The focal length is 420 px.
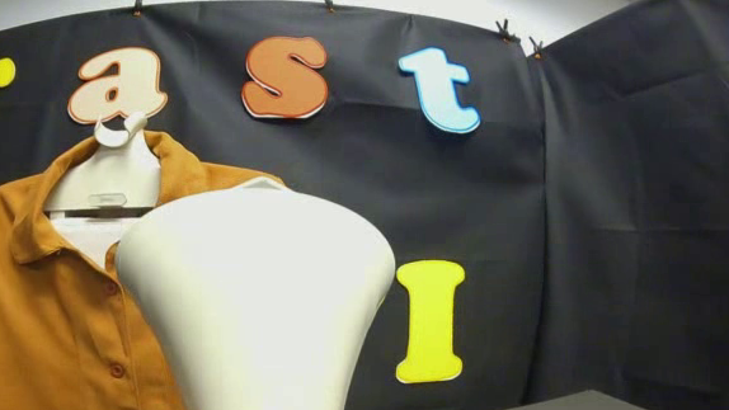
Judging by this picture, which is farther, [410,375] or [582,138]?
[582,138]

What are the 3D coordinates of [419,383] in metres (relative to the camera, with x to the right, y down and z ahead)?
(0.148, 0.470, 0.891)

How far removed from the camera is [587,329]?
0.958 metres

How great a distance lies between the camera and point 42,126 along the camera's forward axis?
2.338 feet

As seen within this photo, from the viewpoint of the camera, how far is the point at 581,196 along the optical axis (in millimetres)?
1058

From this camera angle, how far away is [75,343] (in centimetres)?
30.7

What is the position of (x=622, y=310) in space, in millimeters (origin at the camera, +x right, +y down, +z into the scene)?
(686, 262, 893)

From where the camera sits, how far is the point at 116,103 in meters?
0.769

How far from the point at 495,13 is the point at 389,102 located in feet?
2.378

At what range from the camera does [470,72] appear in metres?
1.115

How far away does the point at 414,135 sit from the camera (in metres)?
1.002

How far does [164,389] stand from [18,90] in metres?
0.909

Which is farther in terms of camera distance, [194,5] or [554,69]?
[554,69]

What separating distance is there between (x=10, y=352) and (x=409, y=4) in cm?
136.2

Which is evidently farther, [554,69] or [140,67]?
[554,69]

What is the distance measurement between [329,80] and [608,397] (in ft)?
3.060

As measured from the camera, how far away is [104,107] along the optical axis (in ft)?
2.488
